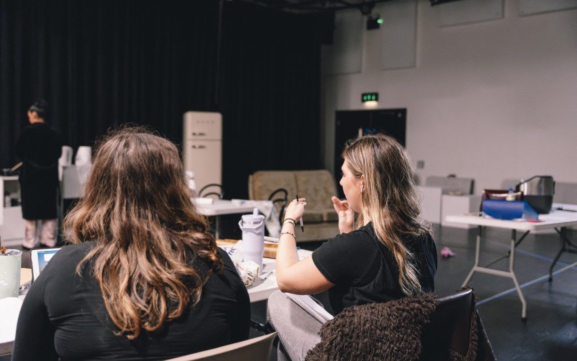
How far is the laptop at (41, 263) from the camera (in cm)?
161.4
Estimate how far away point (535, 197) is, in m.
3.736
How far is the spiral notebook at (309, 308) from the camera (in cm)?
176.3
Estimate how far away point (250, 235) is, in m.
2.010
